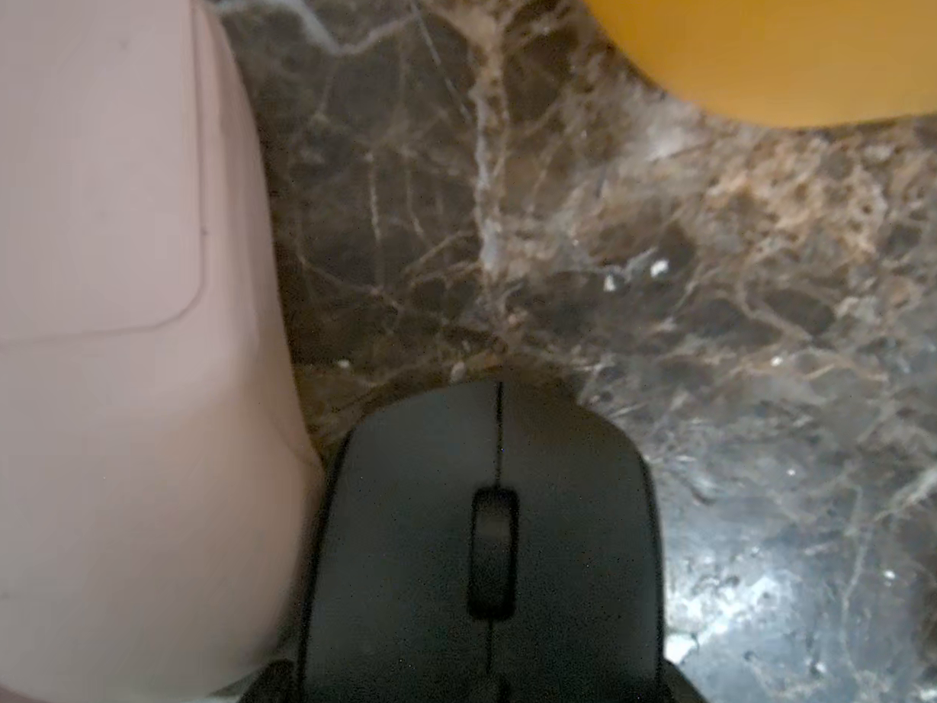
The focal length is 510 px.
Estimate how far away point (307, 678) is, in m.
0.074
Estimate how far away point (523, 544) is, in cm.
7.6
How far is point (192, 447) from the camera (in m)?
0.061
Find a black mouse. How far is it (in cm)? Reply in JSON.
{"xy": [479, 646], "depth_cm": 7.4}
